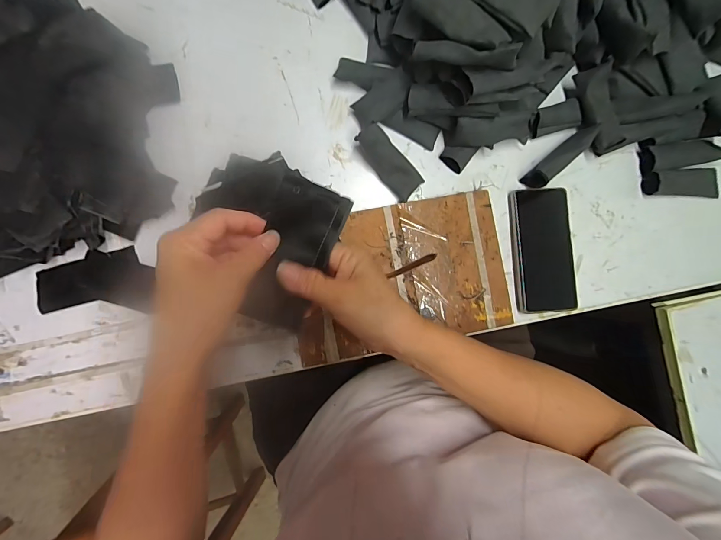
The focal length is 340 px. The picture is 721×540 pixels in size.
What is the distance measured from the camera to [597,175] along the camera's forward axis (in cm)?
45.3

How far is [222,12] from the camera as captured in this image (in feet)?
1.421

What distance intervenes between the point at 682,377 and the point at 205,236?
59.7 centimetres

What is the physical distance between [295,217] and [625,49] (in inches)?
17.90

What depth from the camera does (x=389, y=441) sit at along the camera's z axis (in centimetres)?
29.9

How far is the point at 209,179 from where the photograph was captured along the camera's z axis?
41.8cm

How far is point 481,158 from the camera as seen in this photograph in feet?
1.469

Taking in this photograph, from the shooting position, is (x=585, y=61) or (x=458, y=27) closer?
(x=458, y=27)

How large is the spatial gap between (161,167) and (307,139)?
7.09 inches

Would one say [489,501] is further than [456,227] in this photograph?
No

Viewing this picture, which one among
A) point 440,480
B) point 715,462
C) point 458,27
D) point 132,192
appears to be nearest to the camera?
point 440,480

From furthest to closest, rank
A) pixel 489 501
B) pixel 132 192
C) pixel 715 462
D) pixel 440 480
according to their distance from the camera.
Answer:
pixel 715 462 → pixel 132 192 → pixel 440 480 → pixel 489 501

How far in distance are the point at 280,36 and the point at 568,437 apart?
53.7 cm

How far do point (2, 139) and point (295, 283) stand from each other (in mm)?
348

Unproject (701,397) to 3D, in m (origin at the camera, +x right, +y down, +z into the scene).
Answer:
(0.446, 0.168, 0.440)

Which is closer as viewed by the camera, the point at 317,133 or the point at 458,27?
the point at 458,27

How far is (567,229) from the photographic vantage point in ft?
1.446

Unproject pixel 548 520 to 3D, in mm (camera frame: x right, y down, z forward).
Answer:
(110, 146, 196)

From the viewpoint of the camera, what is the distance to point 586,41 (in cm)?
42.0

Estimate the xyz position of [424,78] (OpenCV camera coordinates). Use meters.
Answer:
(0.078, -0.230, 0.405)

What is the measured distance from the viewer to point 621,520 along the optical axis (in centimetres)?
19.0

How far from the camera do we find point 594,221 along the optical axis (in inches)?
17.90

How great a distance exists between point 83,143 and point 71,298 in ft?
0.590
